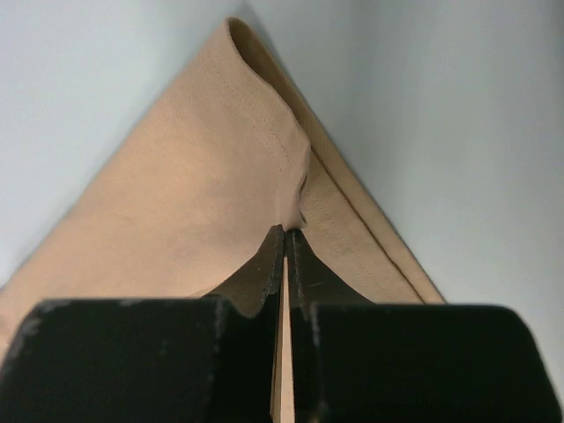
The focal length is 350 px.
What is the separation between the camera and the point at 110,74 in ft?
0.700

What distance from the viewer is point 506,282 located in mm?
166

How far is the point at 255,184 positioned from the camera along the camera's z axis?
0.649 feet

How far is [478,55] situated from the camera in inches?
5.35

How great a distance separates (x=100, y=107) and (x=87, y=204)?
7.9cm

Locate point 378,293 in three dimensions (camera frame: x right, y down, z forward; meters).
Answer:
(0.052, 0.045, 0.195)

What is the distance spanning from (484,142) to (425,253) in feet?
0.199

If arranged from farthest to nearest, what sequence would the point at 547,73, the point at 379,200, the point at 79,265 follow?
the point at 79,265 → the point at 379,200 → the point at 547,73

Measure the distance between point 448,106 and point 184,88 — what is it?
0.133m

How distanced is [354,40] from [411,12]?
25mm

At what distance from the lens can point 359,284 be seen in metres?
0.195

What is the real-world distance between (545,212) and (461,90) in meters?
0.065

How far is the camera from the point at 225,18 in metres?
0.171

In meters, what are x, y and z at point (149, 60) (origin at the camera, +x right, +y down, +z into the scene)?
(-0.079, -0.089, 0.198)

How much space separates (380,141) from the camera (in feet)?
0.539

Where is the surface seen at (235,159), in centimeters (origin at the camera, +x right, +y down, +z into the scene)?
(-2.9, -3.1, 19.7)

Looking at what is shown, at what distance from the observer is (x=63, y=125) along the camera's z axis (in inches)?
9.79

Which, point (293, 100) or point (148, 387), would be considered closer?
point (148, 387)

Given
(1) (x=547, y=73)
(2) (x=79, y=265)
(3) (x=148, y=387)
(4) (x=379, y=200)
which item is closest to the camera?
(3) (x=148, y=387)

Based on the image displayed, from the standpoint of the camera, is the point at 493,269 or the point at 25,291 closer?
the point at 493,269

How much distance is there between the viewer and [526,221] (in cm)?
15.2

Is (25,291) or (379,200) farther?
(25,291)

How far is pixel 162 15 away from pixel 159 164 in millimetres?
84
